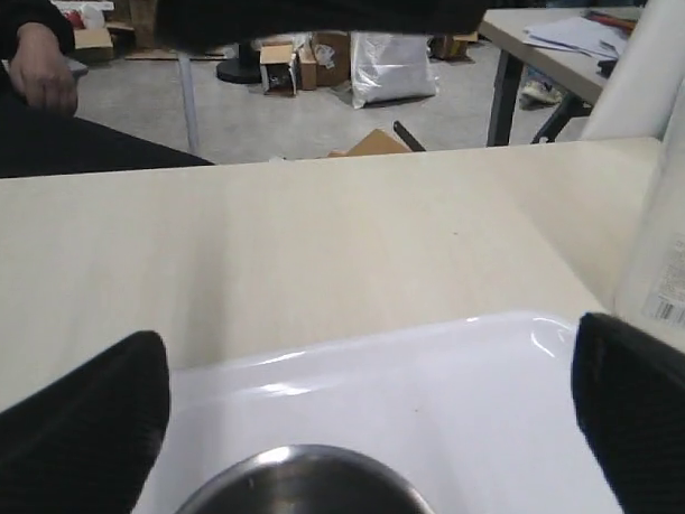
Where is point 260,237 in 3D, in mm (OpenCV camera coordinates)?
(-54, -13, 367)

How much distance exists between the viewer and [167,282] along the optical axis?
0.329m

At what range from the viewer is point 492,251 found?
0.361m

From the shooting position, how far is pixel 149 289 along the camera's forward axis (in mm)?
323

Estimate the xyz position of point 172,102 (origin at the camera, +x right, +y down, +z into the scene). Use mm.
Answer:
(-756, -688, 2445)

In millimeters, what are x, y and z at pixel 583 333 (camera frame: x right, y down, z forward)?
(49, 16, 114)

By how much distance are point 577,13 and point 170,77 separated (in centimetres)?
221.9

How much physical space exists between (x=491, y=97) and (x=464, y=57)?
0.650 metres

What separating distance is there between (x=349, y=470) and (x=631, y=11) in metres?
1.048

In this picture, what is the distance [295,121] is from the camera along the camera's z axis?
2.345 meters

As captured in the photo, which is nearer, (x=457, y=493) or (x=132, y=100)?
(x=457, y=493)

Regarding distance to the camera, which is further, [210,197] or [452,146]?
[452,146]

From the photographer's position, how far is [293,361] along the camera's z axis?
0.268 m

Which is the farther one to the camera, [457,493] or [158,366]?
[457,493]

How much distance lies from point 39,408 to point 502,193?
0.383m

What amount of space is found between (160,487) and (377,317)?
0.445 feet

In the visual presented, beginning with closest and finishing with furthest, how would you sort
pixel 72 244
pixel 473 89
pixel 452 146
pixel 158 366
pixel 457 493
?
pixel 158 366
pixel 457 493
pixel 72 244
pixel 452 146
pixel 473 89

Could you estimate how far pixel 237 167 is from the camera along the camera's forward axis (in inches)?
17.54

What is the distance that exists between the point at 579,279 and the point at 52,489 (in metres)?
0.319

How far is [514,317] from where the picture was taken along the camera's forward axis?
0.292 m

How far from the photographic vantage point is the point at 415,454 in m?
0.241

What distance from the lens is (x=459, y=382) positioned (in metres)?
0.272

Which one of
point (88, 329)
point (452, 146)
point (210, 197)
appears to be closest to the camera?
point (88, 329)
